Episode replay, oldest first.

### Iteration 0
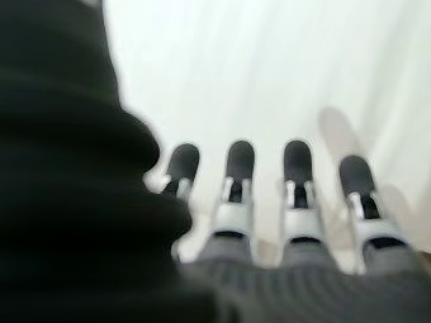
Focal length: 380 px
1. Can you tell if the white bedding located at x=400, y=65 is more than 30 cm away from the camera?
no

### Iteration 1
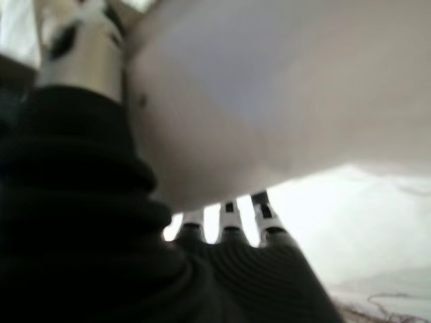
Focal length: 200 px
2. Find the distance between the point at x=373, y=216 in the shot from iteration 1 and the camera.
25.6 cm
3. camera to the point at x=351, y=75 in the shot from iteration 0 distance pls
19.1 cm
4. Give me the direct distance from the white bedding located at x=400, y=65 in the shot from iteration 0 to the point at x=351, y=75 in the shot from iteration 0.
2.4 cm
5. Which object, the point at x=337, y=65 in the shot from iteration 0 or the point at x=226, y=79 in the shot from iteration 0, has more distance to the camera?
the point at x=226, y=79 in the shot from iteration 0
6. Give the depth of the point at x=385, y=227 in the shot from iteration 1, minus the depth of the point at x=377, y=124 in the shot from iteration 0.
6.4 cm
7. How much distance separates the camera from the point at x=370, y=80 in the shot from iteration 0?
18.8 cm
